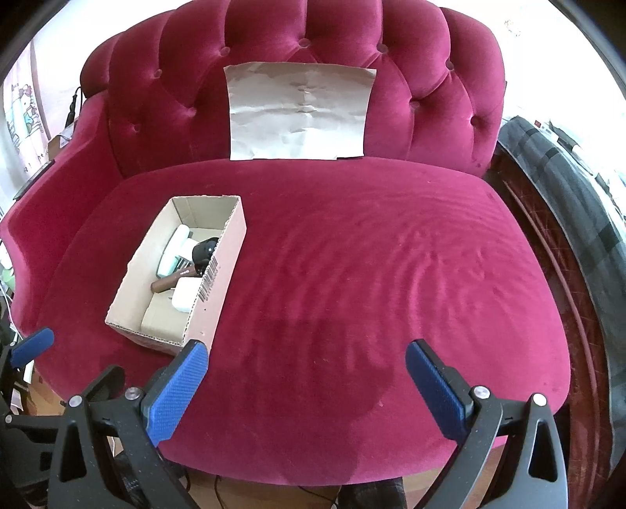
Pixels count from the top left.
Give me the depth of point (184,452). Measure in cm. 19.6
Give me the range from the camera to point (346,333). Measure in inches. 10.9
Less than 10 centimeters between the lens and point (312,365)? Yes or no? No.
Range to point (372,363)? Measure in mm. 257
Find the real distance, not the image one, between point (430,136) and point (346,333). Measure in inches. 20.4
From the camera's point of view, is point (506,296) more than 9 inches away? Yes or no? Yes.
